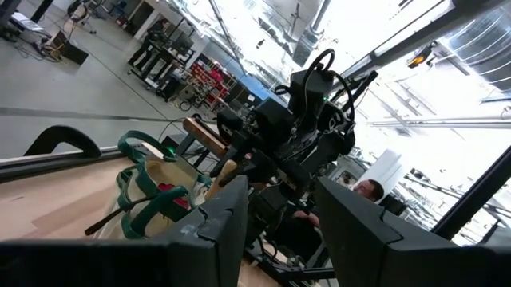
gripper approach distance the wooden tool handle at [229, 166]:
25.3 cm
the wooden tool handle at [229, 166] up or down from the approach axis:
Down
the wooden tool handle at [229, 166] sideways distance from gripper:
Left by 5.2 cm
